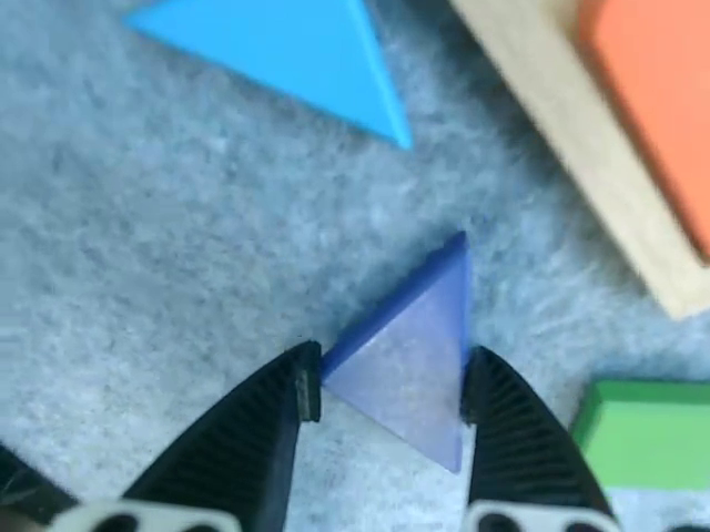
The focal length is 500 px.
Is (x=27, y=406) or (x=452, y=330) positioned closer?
(x=452, y=330)

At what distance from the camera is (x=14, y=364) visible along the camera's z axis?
13.4 centimetres

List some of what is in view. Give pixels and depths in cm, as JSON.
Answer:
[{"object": "light blue triangle", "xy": [287, 49], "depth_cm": 7.4}, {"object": "dark blue triangle", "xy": [411, 355], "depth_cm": 10.5}]

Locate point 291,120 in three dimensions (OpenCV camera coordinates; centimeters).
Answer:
(-1.4, -2.6, 8.9)

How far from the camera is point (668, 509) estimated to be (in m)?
0.151

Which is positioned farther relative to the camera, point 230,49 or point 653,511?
point 653,511

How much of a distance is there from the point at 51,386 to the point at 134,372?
0.088 feet

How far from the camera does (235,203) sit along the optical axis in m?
0.100

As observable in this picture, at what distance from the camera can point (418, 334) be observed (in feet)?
0.336

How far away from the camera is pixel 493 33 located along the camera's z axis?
7.2 cm

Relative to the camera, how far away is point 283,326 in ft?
0.390

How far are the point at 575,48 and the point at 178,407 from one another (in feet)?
0.420

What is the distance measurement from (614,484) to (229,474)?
0.333 feet

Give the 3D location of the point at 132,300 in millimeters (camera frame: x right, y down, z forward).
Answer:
(-55, 8, 118)

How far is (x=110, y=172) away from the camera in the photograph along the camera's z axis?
0.098 metres

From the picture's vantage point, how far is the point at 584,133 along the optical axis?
3.11 inches

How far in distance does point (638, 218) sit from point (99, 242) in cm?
10.7

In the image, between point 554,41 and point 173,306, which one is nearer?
point 554,41
